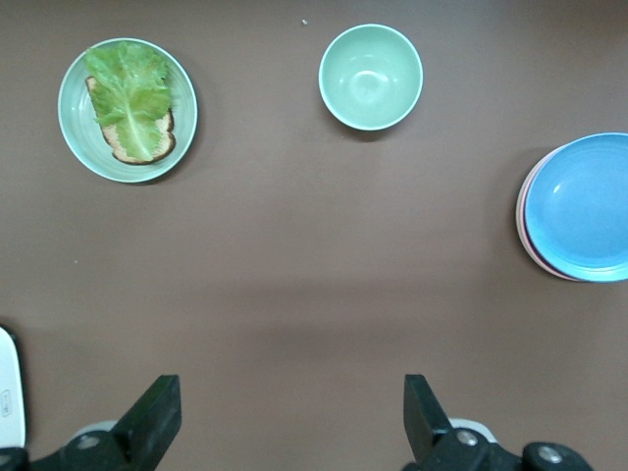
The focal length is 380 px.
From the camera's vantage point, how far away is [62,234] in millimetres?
575

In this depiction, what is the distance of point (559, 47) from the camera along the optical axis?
1.721ft

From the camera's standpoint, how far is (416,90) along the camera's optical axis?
1.608 ft

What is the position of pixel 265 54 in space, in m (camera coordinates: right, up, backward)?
(-0.074, 0.265, -0.541)

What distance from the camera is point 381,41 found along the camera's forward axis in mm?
501

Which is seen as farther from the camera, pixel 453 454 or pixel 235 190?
pixel 235 190

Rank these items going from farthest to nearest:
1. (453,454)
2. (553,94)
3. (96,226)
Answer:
(96,226) > (553,94) > (453,454)

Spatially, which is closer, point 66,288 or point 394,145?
point 394,145

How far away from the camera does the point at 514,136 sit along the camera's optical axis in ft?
1.77

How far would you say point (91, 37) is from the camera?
0.55 metres

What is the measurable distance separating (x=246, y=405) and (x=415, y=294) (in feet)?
1.02

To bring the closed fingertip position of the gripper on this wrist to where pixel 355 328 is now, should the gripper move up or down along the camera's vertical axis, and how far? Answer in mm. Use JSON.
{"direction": "down", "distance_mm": 71}

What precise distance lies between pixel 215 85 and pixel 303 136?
14.7 centimetres

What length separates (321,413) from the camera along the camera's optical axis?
0.59 meters

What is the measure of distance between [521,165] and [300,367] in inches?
17.33

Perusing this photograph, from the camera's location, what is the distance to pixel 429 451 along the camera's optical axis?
0.11 meters

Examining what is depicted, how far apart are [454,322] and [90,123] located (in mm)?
609

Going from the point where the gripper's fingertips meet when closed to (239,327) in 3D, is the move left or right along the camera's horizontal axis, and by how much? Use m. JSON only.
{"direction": "left", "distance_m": 0.107}

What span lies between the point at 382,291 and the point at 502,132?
0.29 meters

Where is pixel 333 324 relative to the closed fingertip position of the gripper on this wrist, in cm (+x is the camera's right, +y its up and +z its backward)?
(3.4, -6.5, -40.8)

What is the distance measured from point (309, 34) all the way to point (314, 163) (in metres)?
0.18

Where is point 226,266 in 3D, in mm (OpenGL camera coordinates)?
(-136, -40, -570)

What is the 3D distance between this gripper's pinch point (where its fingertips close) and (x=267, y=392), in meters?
0.46

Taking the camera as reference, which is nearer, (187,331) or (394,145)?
(394,145)

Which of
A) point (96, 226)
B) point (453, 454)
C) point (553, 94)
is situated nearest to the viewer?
point (453, 454)

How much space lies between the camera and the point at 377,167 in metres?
0.55

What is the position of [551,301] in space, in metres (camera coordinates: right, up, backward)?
(0.348, -0.092, -0.558)
